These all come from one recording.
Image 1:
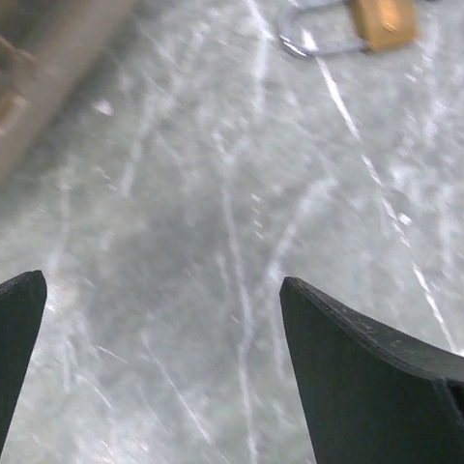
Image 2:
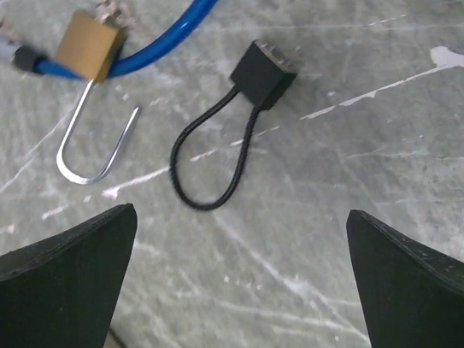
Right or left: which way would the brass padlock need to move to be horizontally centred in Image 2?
Right

